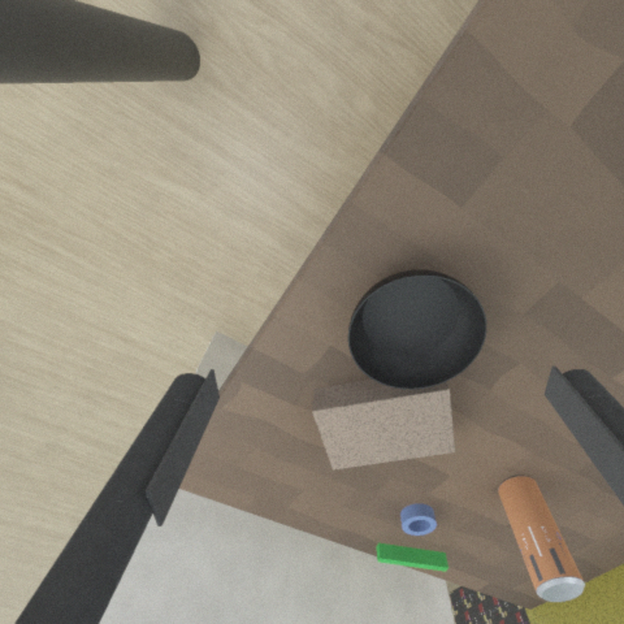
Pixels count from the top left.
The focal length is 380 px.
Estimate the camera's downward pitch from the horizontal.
Approximately 58 deg.

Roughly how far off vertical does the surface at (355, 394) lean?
Approximately 0 deg.

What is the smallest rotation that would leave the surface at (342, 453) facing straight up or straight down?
Approximately 0 deg.

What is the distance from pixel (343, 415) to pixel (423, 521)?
Approximately 289 millimeters.

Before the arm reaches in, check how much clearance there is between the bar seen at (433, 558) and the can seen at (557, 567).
Approximately 170 millimeters.

